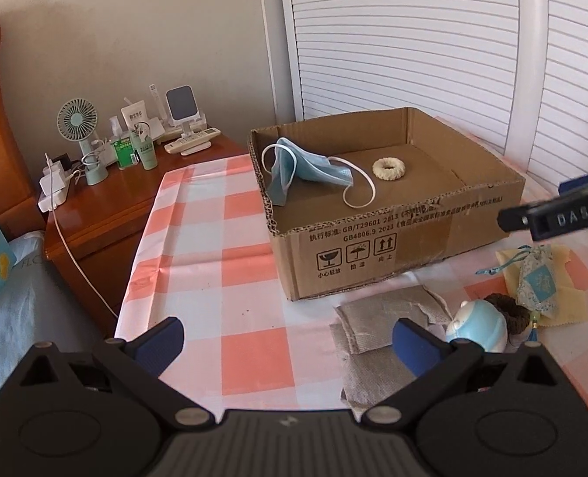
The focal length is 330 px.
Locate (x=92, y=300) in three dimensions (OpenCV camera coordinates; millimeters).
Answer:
(-424, 130, 586)

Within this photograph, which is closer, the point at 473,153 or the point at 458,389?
the point at 458,389

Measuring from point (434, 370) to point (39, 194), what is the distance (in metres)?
0.85

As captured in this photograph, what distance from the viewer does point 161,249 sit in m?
0.35

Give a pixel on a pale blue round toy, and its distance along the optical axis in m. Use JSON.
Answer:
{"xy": [478, 324], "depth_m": 0.193}

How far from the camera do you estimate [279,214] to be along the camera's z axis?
354 mm

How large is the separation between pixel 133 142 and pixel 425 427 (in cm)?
79.0

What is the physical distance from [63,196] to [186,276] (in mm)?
538

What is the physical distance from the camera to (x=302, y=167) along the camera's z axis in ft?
1.27

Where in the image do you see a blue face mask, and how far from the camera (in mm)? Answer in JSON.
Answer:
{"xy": [305, 169], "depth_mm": 386}

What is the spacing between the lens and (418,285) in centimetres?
26.8

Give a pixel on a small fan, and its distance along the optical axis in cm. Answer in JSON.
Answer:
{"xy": [80, 134], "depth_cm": 61.1}

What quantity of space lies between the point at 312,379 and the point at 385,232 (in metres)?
0.13

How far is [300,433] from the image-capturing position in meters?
0.05

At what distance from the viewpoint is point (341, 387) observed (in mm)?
217

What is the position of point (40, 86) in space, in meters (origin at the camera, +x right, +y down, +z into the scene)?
(-0.687, -0.419, 0.610)

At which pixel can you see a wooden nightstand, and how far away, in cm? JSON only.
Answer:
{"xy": [117, 195], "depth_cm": 60.5}

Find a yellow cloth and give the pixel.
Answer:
[568, 295]

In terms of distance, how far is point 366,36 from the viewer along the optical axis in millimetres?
669

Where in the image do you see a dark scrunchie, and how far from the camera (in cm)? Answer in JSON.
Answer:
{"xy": [511, 306], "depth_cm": 22.9}

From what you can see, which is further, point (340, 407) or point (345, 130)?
point (345, 130)

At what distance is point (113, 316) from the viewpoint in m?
0.63

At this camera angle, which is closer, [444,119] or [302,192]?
[302,192]
